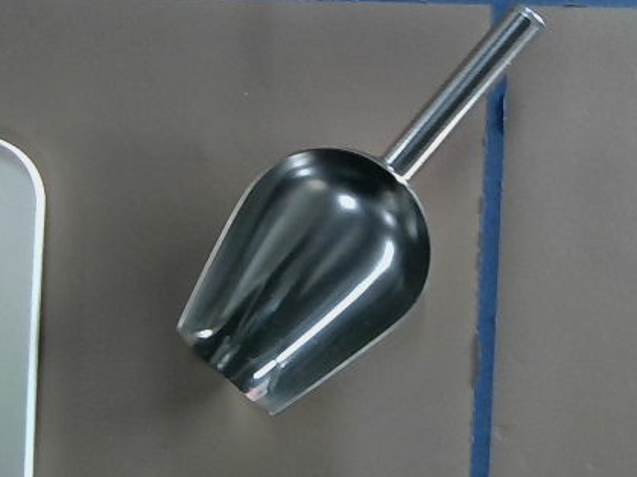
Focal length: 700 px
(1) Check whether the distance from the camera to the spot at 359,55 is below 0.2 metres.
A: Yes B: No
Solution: B: No
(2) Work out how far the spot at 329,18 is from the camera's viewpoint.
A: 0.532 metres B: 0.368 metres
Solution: B: 0.368 metres
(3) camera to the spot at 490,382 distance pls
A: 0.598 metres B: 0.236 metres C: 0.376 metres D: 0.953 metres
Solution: C: 0.376 metres
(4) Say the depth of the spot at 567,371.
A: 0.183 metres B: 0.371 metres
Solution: B: 0.371 metres
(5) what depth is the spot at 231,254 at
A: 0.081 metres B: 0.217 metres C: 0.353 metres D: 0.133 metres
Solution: C: 0.353 metres
